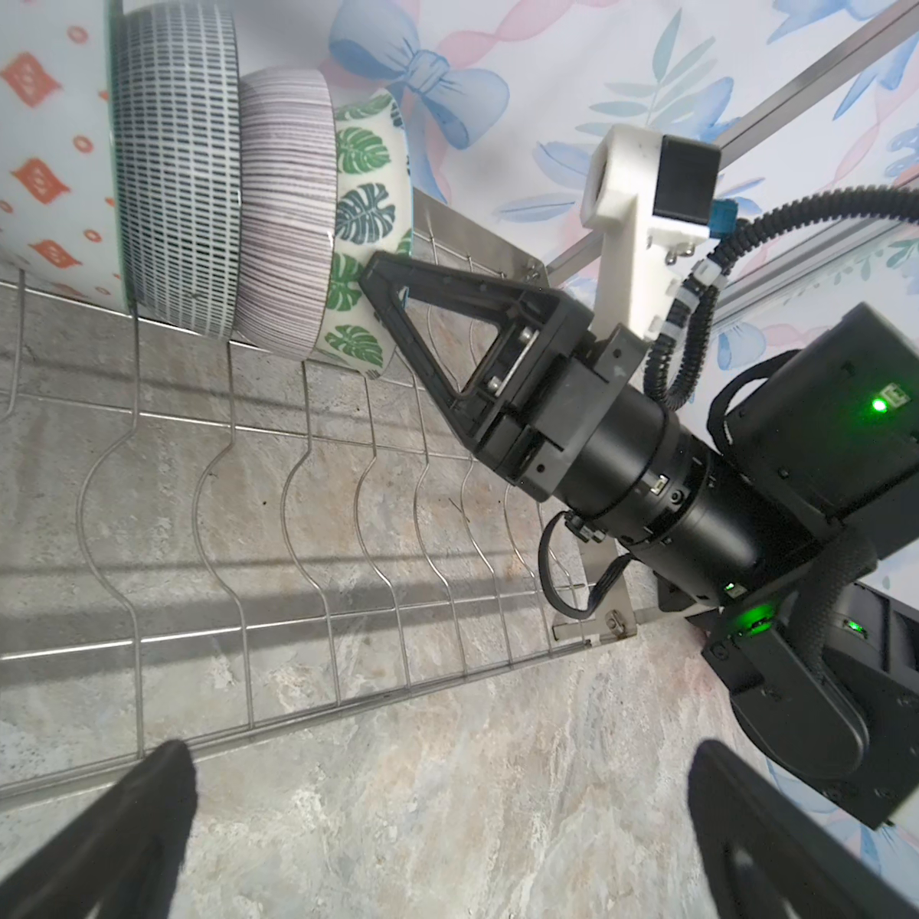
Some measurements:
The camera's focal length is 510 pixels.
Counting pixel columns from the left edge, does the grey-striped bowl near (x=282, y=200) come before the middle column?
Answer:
yes
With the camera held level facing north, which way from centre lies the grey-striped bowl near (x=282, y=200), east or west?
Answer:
west
